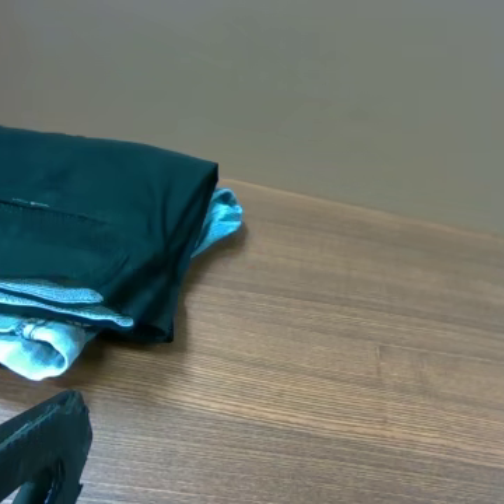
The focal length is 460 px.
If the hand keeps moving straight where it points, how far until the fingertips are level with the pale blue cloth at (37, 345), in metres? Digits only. 0.146
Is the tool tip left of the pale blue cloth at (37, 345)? Nope
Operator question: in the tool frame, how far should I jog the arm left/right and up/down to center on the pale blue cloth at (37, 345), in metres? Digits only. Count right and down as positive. -0.164, 0.096
